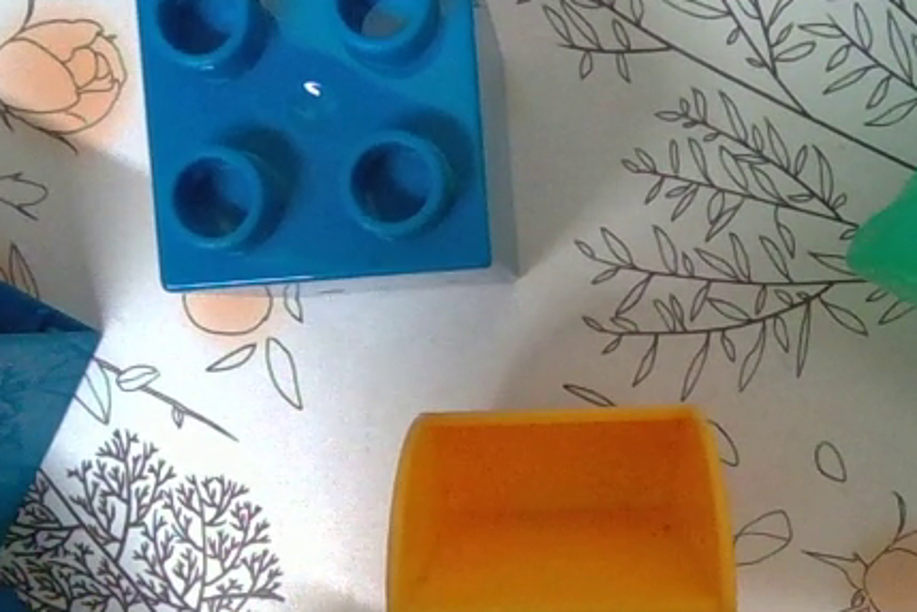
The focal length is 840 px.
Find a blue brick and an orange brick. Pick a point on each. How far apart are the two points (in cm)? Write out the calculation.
Blue brick: pixel (323, 108), depth ≈ 7.6 cm
Orange brick: pixel (558, 578), depth ≈ 8.6 cm
Difference in the image plane ≈ 5.0 cm
Depth difference = 8.6 - 7.6 = 1.0 cm
Total distance = √(difference in the image plane² + depth difference²) = √(5.0² + 1.0²) = 5.1 cm
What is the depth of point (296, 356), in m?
0.117
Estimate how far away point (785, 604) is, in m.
0.117
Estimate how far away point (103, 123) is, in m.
0.116
